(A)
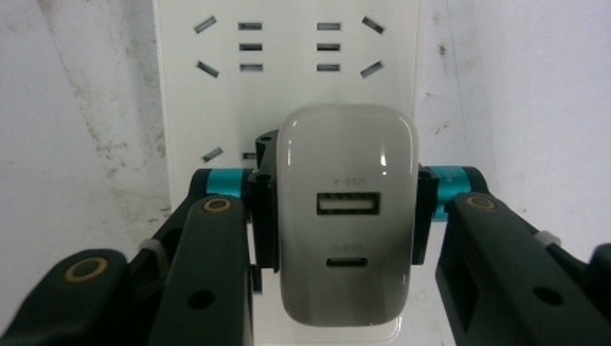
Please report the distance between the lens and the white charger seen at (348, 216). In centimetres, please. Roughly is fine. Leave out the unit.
8

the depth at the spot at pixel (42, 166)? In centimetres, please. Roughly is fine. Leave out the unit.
14

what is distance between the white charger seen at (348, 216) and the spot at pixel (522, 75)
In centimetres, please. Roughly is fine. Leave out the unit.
11

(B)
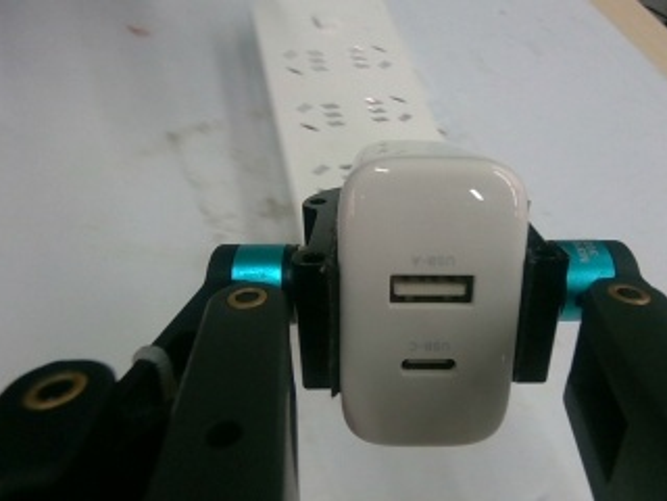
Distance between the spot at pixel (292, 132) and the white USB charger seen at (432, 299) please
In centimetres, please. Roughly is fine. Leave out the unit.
17

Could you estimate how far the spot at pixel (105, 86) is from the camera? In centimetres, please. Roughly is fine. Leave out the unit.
28

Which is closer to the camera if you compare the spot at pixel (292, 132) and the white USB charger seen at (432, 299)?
white USB charger seen at (432, 299)

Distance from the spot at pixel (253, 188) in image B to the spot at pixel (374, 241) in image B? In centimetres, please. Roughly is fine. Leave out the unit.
18

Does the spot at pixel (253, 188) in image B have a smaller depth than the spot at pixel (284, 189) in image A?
nope

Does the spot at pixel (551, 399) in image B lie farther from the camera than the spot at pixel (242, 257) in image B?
yep

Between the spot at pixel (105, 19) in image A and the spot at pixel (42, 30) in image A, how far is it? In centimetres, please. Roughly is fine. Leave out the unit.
3

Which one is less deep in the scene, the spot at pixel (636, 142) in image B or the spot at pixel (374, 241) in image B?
spot at pixel (374, 241) in image B

